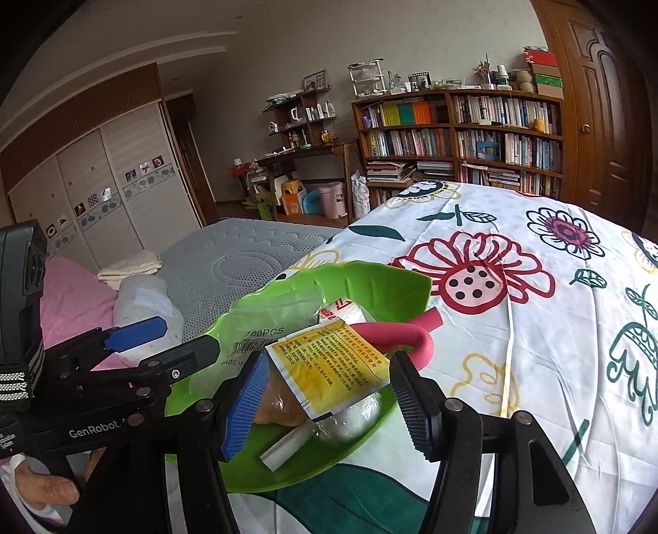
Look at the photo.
### Let me know the depth of the spot at pixel (x=480, y=264). (Unit: cm) Roughly is fine. Write numbers in words.
twenty-six centimetres

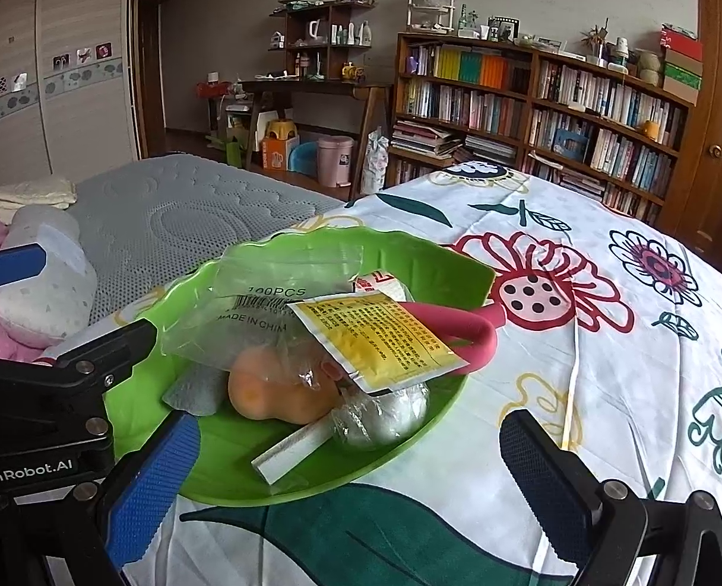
### Let me know the depth of the spot at pixel (x=614, y=197). (Unit: cm) Roughly is fine. Write numbers in words.
one hundred forty-four centimetres

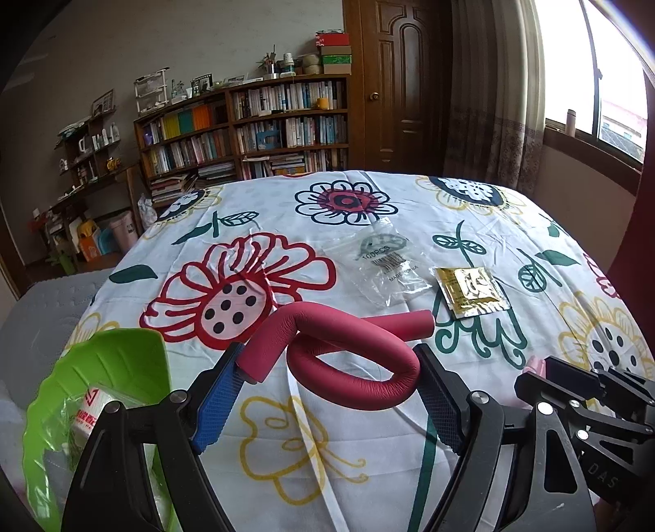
### Let me know the depth of the spot at pixel (x=323, y=455). (Unit: cm) Roughly is fine. Write numbers in words.
twelve centimetres

